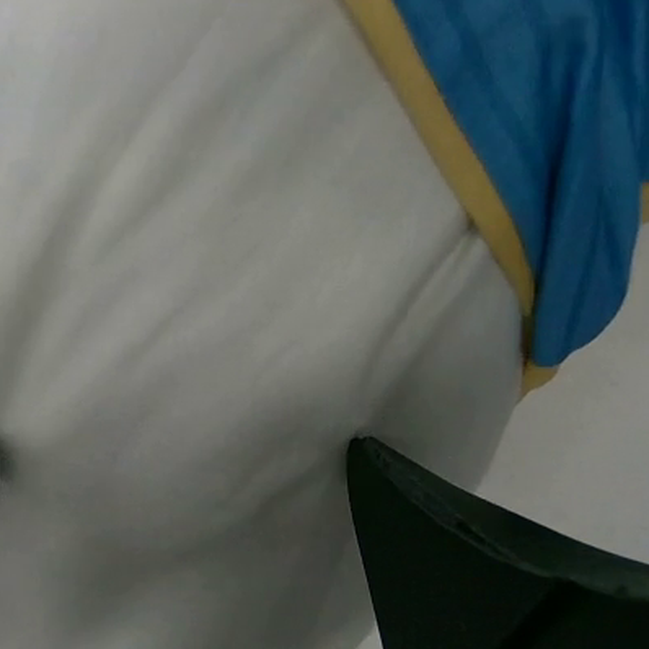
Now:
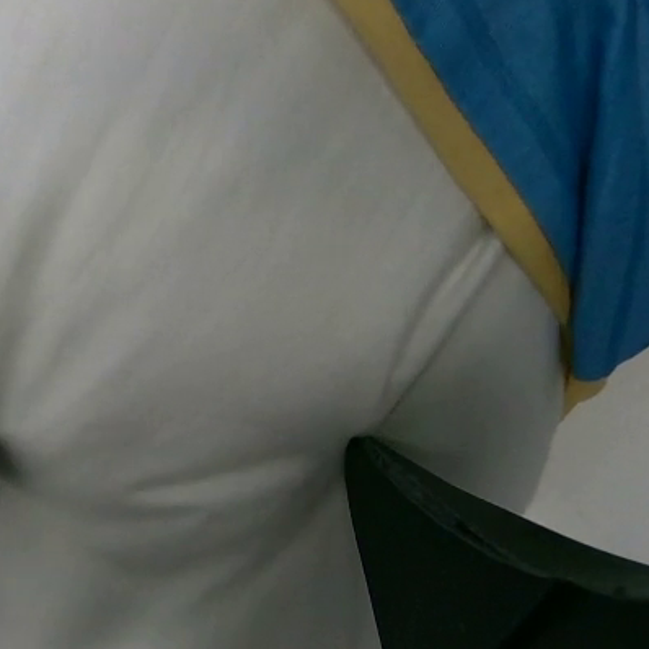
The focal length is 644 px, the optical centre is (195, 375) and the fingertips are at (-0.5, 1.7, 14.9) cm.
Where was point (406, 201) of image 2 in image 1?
[402, 198]
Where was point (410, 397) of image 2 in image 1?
[397, 391]
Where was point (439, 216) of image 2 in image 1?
[431, 214]
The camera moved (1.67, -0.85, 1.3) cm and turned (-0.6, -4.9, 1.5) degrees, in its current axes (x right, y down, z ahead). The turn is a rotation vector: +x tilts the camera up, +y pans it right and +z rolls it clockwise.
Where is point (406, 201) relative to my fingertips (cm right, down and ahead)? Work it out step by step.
Match in image 1: (402, 198)
Lens distortion: small
With the camera's turn undone = (402, 198) rotated by (0.6, 4.9, -1.5) degrees = (460, 179)
Disparity in x = 460 - 406 = 54 px
Pixels from centre = 460 - 195 = 265 px
Depth = (focal length · move right - pixels from centre · move ahead) / disparity = (644 · 1.67 - 265 · 1.3) / 54 = (1075.48 - 344.5) / 54 = 730.98 / 54 = 13.5 cm
Right of the camera = (x - centre x) · depth / focal length = (406 - 195) · 13.5 / 644 = 4.4 cm
Down from the camera = (y - centre y) · depth / focal length = (201 - 375) · 13.5 / 644 = -3.6 cm
From the fingertips = (right, down, depth) - fingertips = (4.4, -3.6, 13.5) - (-0.5, 1.7, 14.9) = (4.9, -5.3, -1.4) cm
Between the fingers? no
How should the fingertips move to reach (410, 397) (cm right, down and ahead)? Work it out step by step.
Match in image 1: (397, 391)
Lens distortion: small
With the camera's turn undone = (397, 391) rotated by (0.6, 4.9, -1.5) degrees = (460, 378)
Disparity in x = 460 - 410 = 50 px
Pixels from centre = 460 - 195 = 265 px
Depth = (focal length · move right - pixels from centre · move ahead) / disparity = (644 · 1.67 - 265 · 1.3) / 50 = (1075.48 - 344.5) / 50 = 730.98 / 50 = 14.6 cm
Right of the camera = (x - centre x) · depth / focal length = (410 - 195) · 14.6 / 644 = 4.9 cm
Down from the camera = (y - centre y) · depth / focal length = (397 - 375) · 14.6 / 644 = 0.5 cm
From the fingertips = (right, down, depth) - fingertips = (4.9, 0.5, 14.6) - (-0.5, 1.7, 14.9) = (5.4, -1.2, -0.3) cm
Between the fingers? no
